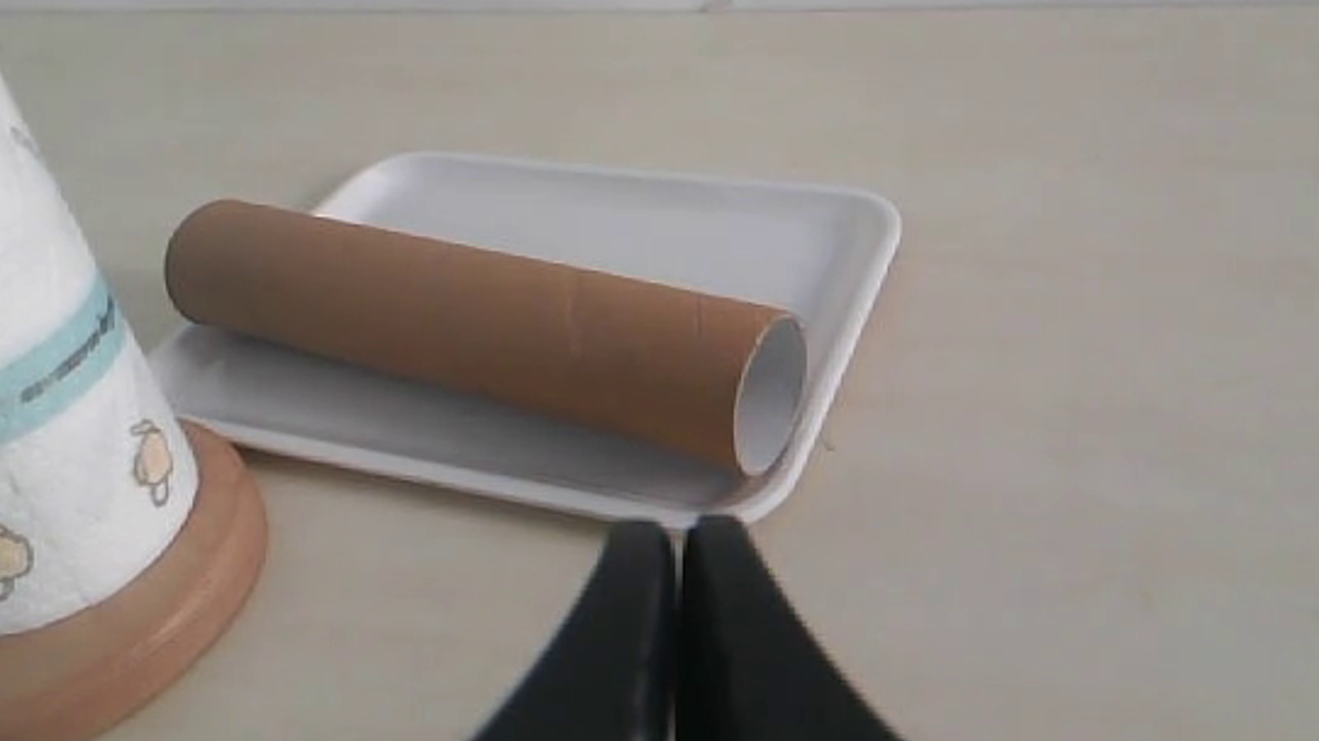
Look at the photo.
(1) What's the grasp width for the brown cardboard tube in m? Roughly is fine.
Solution: 0.05 meters
(2) The brown cardboard tube or the white tray, farther from camera?
Solution: the white tray
(3) Report the depth value at the paper towel roll at (52, 469). [m] Roughly is fine.
Solution: 0.33 meters
